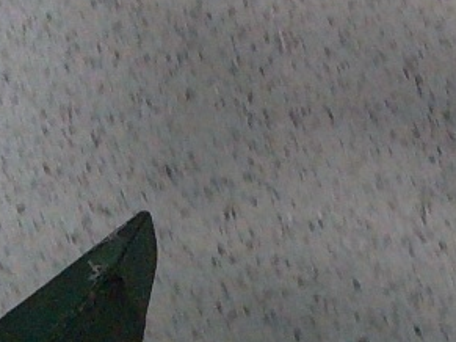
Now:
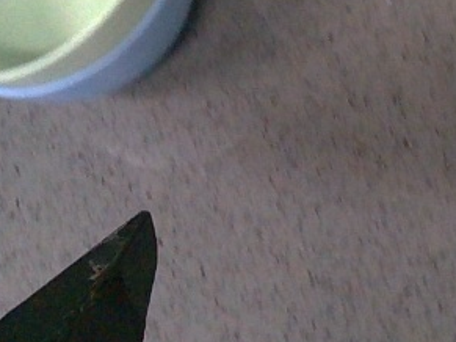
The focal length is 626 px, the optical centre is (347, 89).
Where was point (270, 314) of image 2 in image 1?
[38, 42]
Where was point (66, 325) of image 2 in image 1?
on the gripper
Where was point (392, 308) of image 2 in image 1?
[185, 8]
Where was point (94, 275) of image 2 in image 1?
on the gripper
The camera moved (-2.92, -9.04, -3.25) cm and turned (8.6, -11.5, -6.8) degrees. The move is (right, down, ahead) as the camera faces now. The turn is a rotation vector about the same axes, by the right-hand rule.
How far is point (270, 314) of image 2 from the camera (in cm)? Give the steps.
In image 1: (38, 42)
Lens distortion: small
Without the rotation = (38, 42) rotated by (-8.6, 11.5, 6.8) degrees = (184, 110)
Disparity in y = 110 - 314 = -204 px
Pixels from centre = 110 - 89 = 21 px
Depth = (focal length · move down - pixels from centre · move ahead) / disparity = (626 · (-9.04) - 21 · (-3.25)) / (-204) = (-5659.04 - (-68.25)) / (-204) = -5590.79 / (-204) = 27.4 cm
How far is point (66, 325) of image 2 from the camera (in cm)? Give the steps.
In image 1: it moves with the camera, so can't triangulate
Estimated depth ≈ 7.3 cm
